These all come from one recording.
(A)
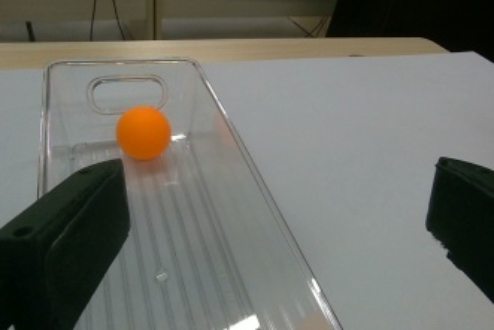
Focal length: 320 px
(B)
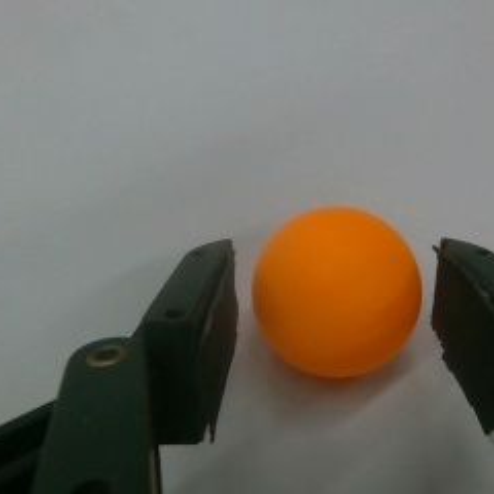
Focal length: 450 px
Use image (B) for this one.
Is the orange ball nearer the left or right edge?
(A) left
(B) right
B
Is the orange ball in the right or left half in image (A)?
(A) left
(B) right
A
